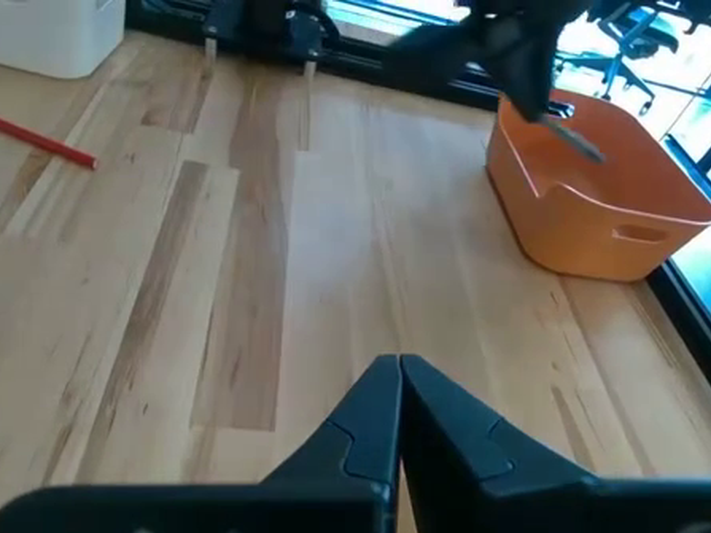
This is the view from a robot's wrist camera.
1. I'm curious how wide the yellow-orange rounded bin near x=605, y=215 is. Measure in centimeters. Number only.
20.7
